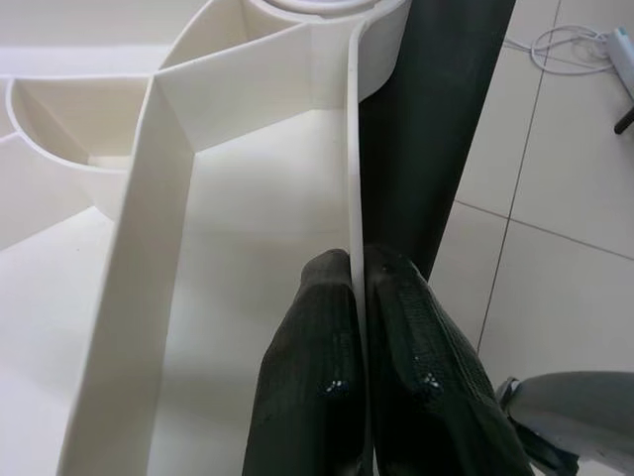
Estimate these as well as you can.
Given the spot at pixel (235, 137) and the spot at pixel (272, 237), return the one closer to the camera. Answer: spot at pixel (272, 237)
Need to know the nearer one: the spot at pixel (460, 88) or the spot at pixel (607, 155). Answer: spot at pixel (460, 88)
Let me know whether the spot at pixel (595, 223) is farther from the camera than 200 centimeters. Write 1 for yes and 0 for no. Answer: 0
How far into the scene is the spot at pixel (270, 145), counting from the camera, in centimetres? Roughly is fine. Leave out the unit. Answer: 17
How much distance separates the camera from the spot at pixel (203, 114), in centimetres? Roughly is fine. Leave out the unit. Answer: 16
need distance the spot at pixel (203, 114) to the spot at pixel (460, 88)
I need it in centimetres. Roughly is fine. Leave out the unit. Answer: 11
